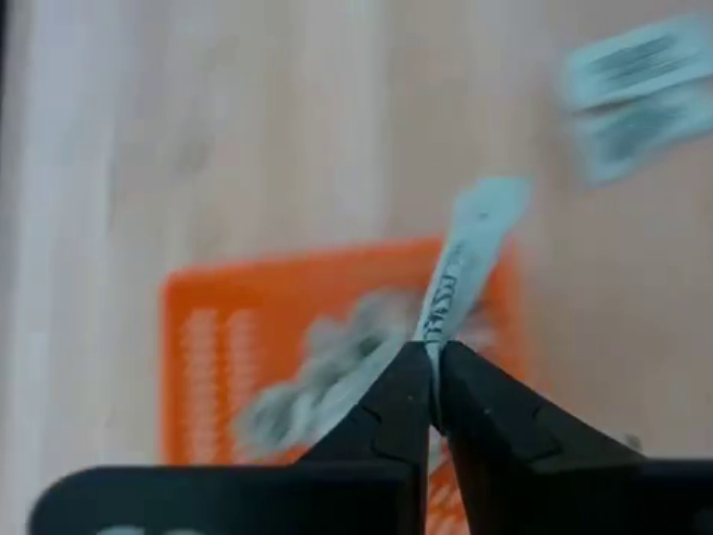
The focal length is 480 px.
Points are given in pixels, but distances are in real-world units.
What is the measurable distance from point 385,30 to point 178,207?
0.515ft

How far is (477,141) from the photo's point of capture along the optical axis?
22.7cm

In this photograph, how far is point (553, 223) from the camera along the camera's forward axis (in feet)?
0.686

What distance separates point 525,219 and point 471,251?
118 millimetres

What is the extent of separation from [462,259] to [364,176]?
14.9 centimetres

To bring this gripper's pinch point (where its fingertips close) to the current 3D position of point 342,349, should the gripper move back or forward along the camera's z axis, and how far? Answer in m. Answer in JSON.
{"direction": "forward", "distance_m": 0.111}

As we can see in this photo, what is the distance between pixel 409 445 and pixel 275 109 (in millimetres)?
249

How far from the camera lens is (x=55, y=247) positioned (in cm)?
33.5

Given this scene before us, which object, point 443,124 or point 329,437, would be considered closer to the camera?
point 329,437

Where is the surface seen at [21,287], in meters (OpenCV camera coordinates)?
(-0.231, 0.014, 0.344)

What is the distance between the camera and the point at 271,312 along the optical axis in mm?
254

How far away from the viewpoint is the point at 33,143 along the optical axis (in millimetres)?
357

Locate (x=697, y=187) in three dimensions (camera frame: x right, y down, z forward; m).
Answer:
(0.140, -0.033, 0.188)

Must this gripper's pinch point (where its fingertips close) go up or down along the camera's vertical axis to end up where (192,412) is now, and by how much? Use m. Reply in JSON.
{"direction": "down", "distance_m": 0.046}

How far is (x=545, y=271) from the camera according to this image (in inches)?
8.19

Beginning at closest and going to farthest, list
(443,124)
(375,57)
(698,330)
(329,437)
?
(329,437) → (698,330) → (443,124) → (375,57)

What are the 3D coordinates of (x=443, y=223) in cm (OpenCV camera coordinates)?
(4.2, -2.1, 22.9)

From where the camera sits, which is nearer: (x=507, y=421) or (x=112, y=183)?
(x=507, y=421)

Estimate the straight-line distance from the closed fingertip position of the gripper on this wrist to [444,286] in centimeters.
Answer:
1.6

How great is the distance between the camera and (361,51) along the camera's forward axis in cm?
25.9

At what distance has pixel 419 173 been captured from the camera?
23.7cm

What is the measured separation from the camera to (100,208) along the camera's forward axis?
1.059 feet

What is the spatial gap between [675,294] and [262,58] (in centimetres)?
24.8

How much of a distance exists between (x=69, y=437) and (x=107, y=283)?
9.9 cm

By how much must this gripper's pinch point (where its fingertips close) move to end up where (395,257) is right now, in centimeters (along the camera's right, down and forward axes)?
(-0.2, -2.4, 7.1)

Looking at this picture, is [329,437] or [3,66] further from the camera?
[3,66]

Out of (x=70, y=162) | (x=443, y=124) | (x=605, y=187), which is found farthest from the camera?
(x=70, y=162)
